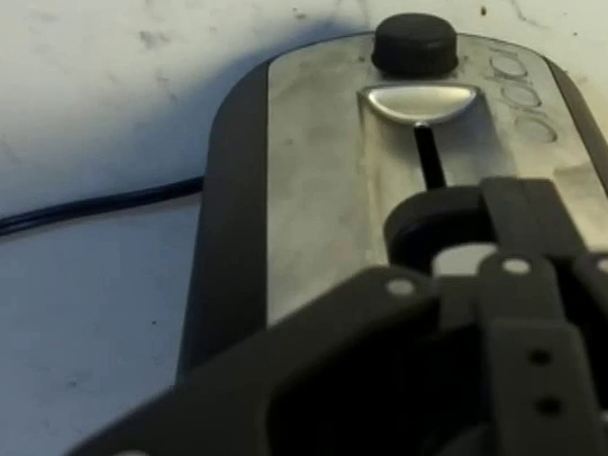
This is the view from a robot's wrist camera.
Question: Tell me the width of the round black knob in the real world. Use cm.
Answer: 2.7

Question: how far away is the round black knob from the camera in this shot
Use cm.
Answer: 27.0

